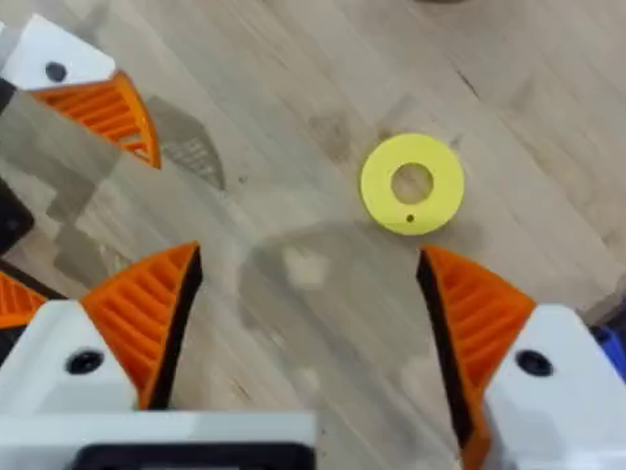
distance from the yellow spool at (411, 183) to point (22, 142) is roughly 0.358m
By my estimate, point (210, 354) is 0.441m from the camera.
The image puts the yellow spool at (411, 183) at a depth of 0.431m.
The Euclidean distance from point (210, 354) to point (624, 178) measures 0.406m.
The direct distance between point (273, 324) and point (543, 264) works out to 0.251m.
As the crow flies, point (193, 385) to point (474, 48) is 0.399m.
